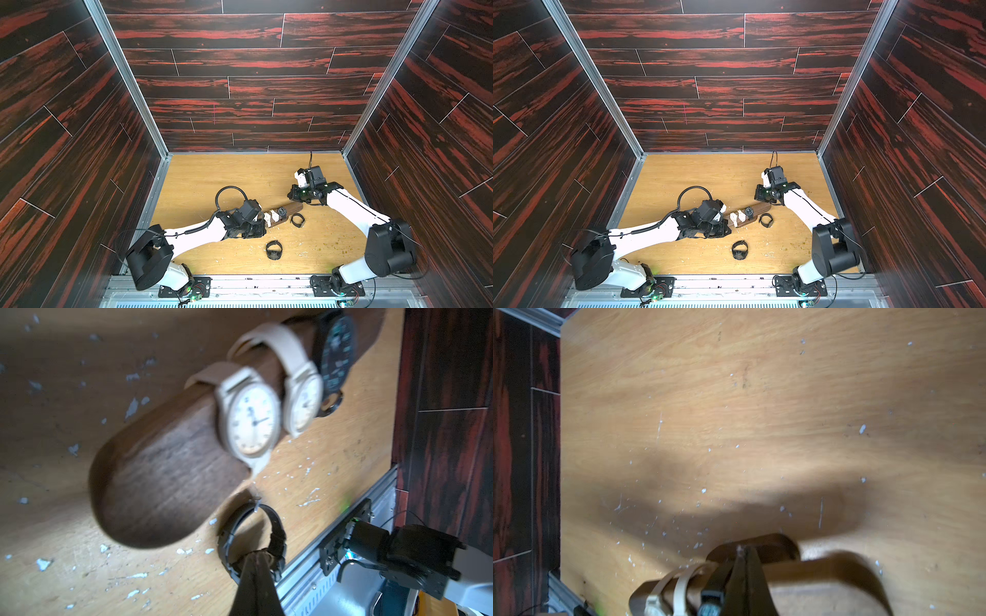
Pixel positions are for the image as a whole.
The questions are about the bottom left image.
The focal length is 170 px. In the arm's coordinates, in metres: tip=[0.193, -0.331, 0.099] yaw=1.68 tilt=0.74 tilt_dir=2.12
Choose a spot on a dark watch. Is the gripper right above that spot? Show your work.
Dark watch: pixel (336, 356)
Spot straight below the gripper: (193, 508)
Error right in the picture ≈ 0.058 m
Error up in the picture ≈ 0.107 m
Picture right, in the arm's axes = (cos(yaw), sin(yaw)) = (cos(1.68), sin(1.68)) = (-0.109, 0.994)
Picture up, in the arm's axes = (-sin(yaw), cos(yaw)) = (-0.994, -0.109)
Move = error right × picture right + error up × picture up = 0.058 × (-0.109, 0.994) + 0.107 × (-0.994, -0.109) = (-0.113, 0.046) m
Goal = tip + move = (0.193, -0.331) + (-0.113, 0.046) = (0.080, -0.285) m
Distance to move = √((-0.113)² + 0.046²) = 0.122 m
Lined up (within 0.02 m)? 0.122 ≥ 0.02, so no
